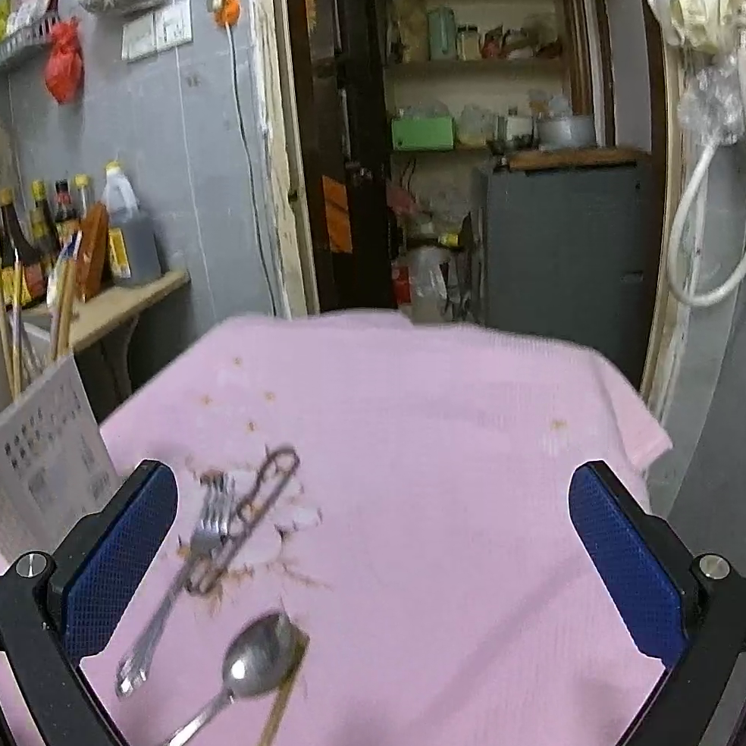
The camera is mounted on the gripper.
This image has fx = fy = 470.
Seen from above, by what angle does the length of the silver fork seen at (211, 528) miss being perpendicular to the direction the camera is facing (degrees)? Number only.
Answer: 83
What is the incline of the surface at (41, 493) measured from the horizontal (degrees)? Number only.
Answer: 88
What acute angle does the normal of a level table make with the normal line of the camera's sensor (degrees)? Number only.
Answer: 60
